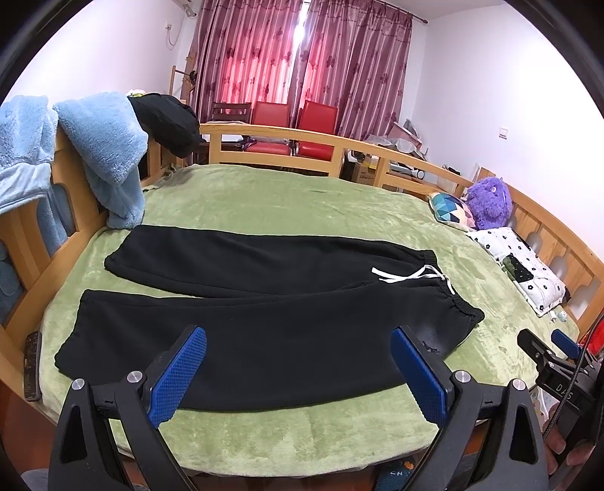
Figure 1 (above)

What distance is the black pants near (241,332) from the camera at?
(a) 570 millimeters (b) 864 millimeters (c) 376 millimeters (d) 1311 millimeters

c

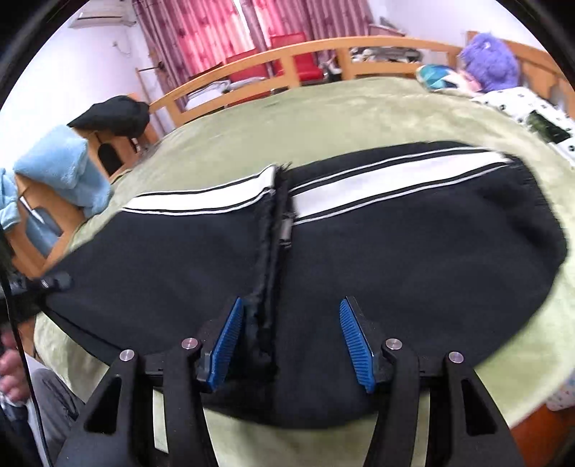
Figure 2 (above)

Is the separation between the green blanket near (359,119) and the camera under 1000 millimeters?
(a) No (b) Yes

b

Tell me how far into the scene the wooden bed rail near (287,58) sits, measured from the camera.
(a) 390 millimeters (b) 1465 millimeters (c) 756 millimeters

c

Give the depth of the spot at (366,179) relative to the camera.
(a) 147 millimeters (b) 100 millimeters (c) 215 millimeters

c

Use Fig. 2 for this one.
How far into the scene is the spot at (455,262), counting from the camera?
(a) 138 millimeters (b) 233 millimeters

a

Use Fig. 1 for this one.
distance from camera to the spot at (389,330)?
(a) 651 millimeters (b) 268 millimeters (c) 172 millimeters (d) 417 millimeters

d

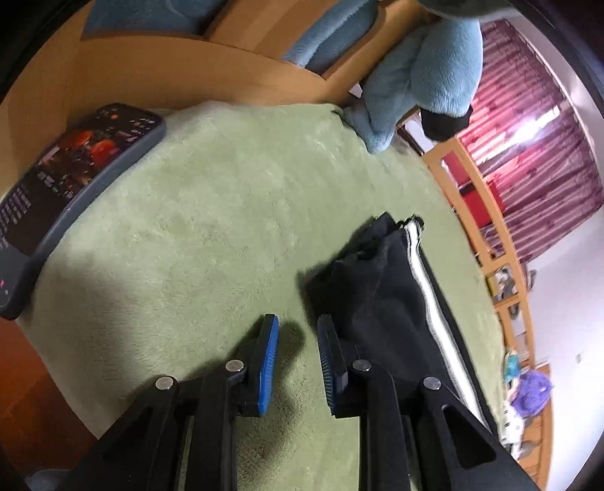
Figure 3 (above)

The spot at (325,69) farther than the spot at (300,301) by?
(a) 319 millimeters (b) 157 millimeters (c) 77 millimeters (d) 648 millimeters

b

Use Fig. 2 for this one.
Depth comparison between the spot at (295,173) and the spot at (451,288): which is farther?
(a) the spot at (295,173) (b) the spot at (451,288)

a

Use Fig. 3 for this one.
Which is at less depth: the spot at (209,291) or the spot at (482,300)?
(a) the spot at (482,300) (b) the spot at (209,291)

b

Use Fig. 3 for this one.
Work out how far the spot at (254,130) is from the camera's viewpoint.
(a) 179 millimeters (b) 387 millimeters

a

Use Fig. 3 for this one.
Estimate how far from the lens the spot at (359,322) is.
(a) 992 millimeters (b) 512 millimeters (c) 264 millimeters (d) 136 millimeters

d

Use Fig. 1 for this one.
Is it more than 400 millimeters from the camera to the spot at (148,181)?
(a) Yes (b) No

a

